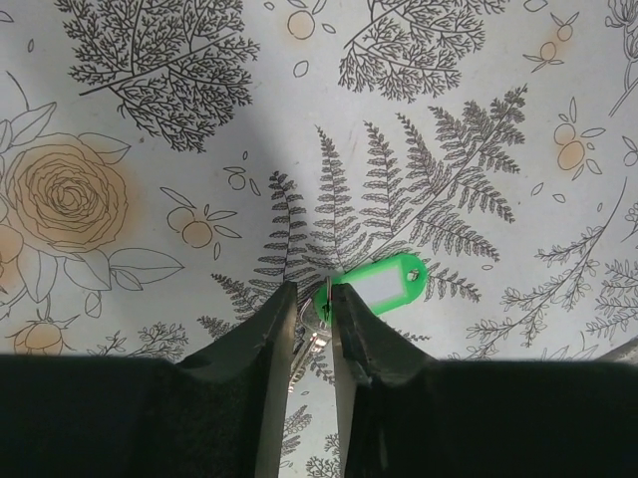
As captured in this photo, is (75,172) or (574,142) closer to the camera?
(75,172)

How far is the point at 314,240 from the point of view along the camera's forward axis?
151 millimetres

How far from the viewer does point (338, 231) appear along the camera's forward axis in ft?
0.498

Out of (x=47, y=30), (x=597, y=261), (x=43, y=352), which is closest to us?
(x=47, y=30)

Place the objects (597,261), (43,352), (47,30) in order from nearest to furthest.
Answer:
1. (47,30)
2. (43,352)
3. (597,261)

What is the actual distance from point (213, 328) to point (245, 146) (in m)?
0.071

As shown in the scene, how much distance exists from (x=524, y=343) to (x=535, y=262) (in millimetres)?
41

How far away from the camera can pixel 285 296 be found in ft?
0.409

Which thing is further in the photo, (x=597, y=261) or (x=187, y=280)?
(x=597, y=261)

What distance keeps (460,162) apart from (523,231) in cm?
4.5

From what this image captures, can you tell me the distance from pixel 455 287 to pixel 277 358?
0.104 meters

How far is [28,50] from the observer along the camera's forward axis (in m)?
0.118

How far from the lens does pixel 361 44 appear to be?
0.134m

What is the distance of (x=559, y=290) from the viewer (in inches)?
7.05

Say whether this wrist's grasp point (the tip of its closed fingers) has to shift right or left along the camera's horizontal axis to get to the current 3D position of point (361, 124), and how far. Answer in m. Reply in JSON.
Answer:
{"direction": "right", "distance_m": 0.018}

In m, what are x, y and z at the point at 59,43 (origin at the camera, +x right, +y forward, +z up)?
(-0.081, 0.119, 0.062)

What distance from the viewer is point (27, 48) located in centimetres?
11.8

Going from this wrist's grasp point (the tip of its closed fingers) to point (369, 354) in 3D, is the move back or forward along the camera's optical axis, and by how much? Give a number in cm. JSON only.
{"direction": "back", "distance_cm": 6.9}

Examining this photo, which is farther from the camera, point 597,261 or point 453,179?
point 597,261

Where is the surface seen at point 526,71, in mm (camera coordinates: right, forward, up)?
(79, 148, 67)

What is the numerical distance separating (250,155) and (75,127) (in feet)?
0.188

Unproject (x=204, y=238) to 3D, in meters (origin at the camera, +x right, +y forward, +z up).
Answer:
(-0.043, 0.143, 0.002)

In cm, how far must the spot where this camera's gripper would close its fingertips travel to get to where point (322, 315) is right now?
1.4

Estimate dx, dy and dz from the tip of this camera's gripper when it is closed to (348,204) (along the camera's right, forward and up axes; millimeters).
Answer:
(14, 0, 34)

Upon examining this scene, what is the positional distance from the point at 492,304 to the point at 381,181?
7.9 cm

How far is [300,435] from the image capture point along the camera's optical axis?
175mm

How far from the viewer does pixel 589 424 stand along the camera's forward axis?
0.100 feet
